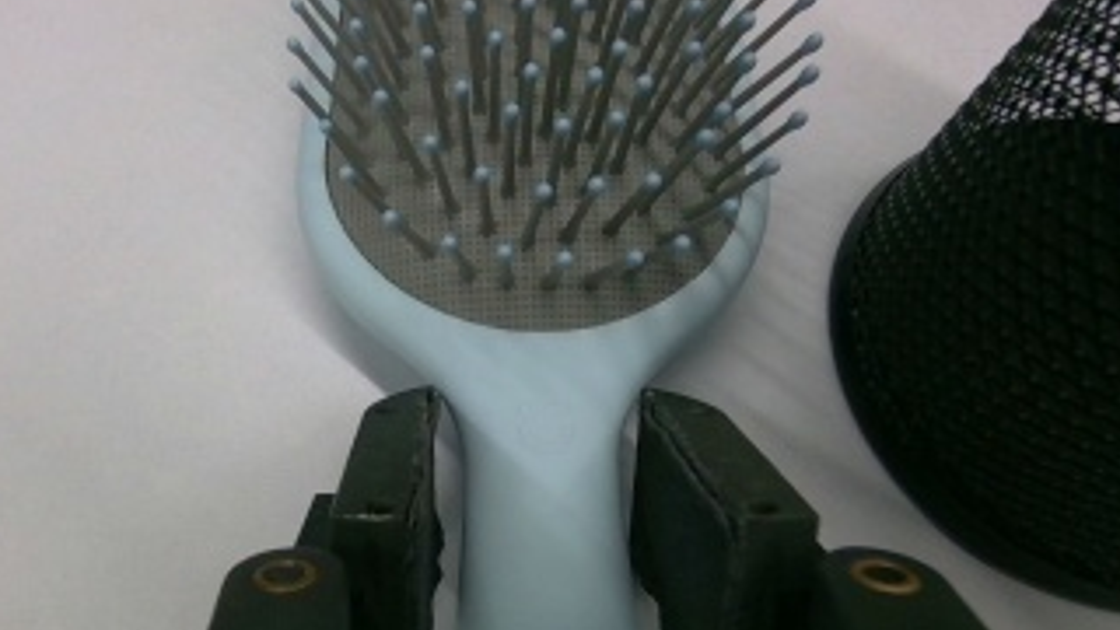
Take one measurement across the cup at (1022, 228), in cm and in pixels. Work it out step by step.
True size ≈ 7.1 cm
Opposite edges: (1022, 40), (1022, 575)
Apparent size = 575 − 40 = 535 px
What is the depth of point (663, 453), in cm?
8.1
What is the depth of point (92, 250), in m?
0.128
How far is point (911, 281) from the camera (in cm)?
10.6
